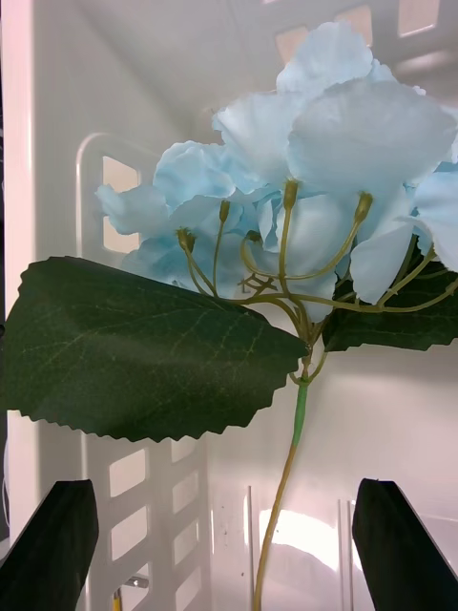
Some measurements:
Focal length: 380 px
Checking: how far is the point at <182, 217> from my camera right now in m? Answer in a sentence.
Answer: It's roughly 0.13 meters from the lens.
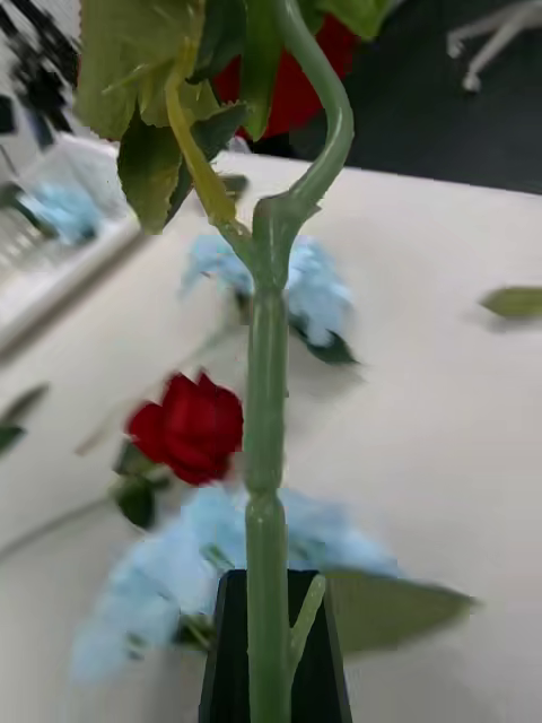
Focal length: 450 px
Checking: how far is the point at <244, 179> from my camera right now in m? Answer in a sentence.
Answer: It's roughly 0.64 meters from the lens.
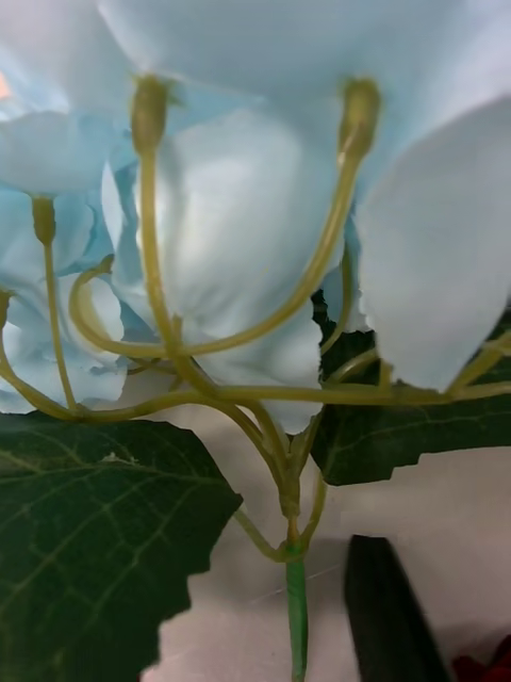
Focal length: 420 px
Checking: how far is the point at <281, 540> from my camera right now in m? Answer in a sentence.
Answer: It's roughly 0.11 meters from the lens.
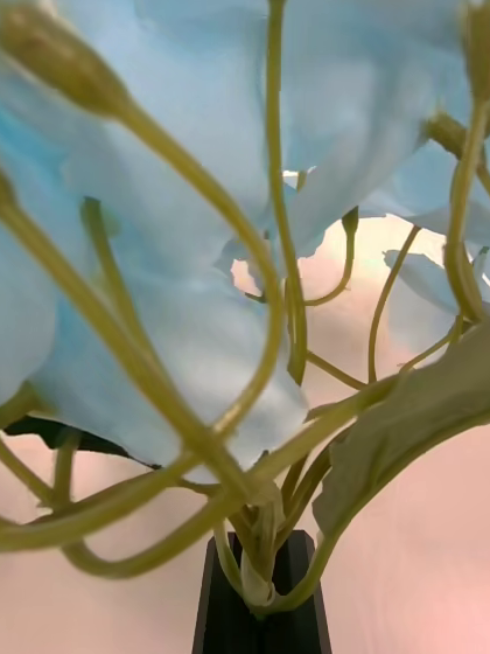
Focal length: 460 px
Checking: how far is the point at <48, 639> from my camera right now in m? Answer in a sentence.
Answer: It's roughly 0.20 meters from the lens.
